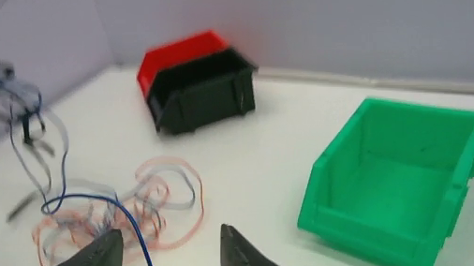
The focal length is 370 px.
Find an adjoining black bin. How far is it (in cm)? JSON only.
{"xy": [191, 96], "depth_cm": 56.3}
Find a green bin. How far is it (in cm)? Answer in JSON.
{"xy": [384, 196], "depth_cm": 40.9}
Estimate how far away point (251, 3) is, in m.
0.68
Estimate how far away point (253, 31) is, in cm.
70.9
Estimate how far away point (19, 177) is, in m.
0.64
